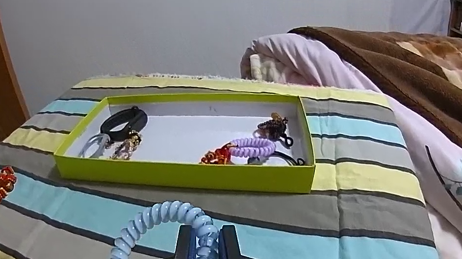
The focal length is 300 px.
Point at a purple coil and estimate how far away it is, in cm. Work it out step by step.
Position in the image: (248, 147)
Opposite edges: (230, 148), (275, 146)
Size in pixels = sqrt((275 - 230)^2 + (148 - 146)^2) = 45 px
Actual size: about 4.8 cm
Depth = focal length * actual size / size in pixels = 300 * 4.8 / 45 = 32.0 cm
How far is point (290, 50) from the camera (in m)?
0.664
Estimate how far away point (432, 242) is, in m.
0.209
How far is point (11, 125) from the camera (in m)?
1.026
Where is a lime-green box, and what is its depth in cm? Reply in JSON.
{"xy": [188, 125], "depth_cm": 39.7}
